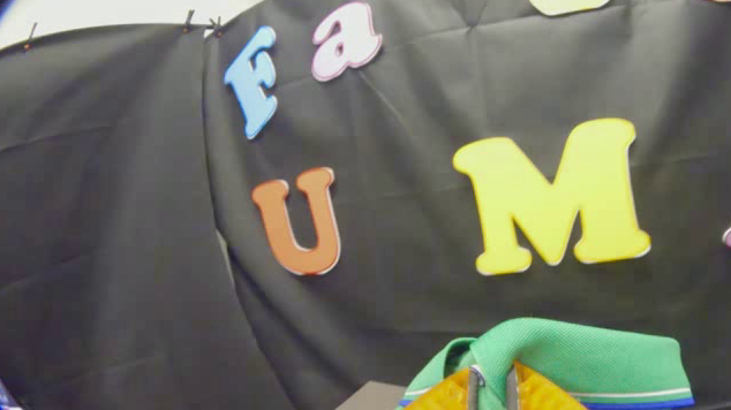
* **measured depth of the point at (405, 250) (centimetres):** 82.4
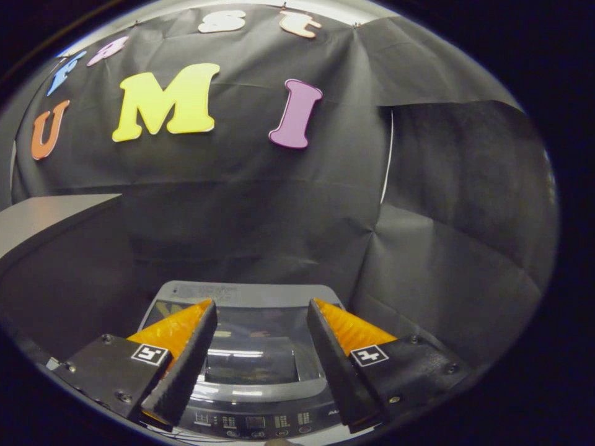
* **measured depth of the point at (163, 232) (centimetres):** 59.0
